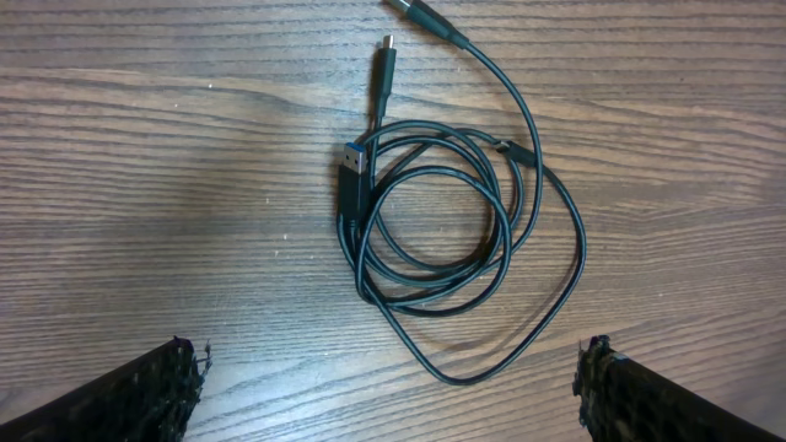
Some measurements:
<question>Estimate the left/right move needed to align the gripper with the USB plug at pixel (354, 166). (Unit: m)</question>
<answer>left by 0.020 meters</answer>
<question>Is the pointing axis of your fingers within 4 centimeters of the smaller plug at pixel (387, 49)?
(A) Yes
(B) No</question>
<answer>(B) No</answer>
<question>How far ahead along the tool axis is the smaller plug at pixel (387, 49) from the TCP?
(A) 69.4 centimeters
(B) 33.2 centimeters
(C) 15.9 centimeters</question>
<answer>(C) 15.9 centimeters</answer>
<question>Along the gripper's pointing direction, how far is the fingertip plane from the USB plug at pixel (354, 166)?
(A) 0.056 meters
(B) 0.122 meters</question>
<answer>(B) 0.122 meters</answer>
